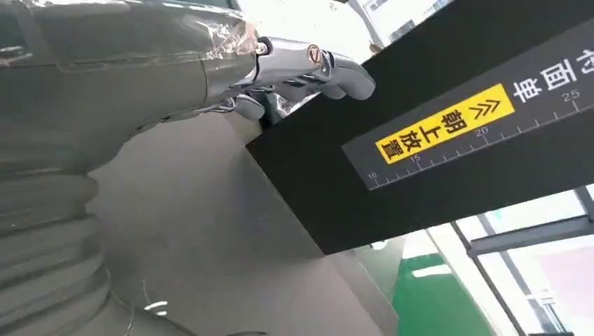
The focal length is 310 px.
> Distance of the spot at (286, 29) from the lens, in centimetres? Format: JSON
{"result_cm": 36.3}
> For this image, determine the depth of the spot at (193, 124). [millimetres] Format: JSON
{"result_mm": 276}
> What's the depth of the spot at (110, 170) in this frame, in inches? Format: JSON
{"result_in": 8.3}
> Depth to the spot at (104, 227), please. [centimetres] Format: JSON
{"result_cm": 19.5}
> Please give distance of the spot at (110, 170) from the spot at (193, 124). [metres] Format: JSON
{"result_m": 0.086}
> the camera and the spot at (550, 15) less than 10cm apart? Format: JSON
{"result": false}
